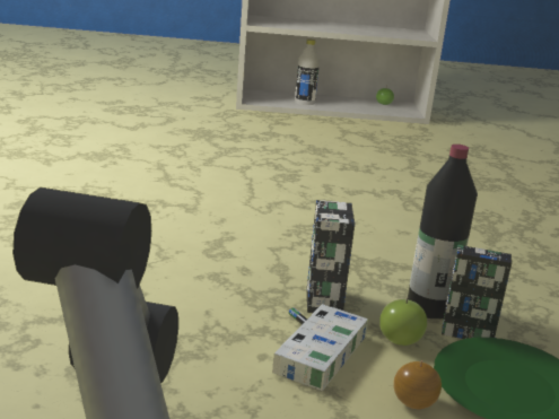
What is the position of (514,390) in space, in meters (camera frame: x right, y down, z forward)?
(0.365, 0.281, 1.176)

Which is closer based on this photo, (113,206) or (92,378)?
(92,378)

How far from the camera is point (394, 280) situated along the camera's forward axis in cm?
148.9

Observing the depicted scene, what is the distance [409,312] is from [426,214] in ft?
0.59

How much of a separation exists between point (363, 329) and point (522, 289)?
1.365 ft

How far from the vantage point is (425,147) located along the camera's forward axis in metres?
2.30

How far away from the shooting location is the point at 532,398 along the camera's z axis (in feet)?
3.81

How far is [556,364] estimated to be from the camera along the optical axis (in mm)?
1236

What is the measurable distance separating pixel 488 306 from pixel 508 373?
0.384 ft

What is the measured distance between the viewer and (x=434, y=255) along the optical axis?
1.32 metres

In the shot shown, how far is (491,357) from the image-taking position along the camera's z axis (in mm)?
1253

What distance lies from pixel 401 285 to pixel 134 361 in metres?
0.87

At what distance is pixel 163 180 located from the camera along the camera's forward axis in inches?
73.80

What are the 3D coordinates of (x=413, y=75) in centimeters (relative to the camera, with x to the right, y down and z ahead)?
(47.0, -47.0, 267.5)

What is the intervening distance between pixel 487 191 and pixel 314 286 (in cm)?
84.0

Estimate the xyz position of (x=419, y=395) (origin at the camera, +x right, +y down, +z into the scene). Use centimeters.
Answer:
(20.0, 26.7, 108.6)

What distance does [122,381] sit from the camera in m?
0.67

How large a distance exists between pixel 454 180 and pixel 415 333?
0.867 ft

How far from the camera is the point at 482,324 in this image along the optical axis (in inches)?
50.81
